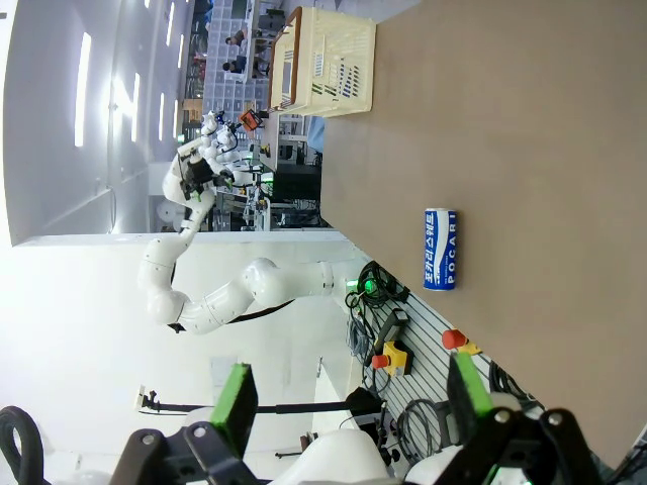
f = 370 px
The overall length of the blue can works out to 13.0 centimetres.
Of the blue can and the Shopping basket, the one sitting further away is the Shopping basket.
